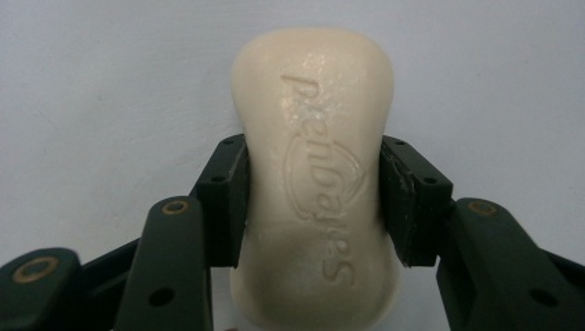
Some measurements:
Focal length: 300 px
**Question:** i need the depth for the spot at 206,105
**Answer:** Around 112 mm

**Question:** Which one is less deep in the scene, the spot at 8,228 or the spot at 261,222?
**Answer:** The spot at 261,222

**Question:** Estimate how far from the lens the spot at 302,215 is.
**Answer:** Around 72 mm

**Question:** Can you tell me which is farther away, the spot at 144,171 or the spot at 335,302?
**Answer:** The spot at 144,171

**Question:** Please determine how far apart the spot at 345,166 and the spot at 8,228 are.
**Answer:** Around 121 mm

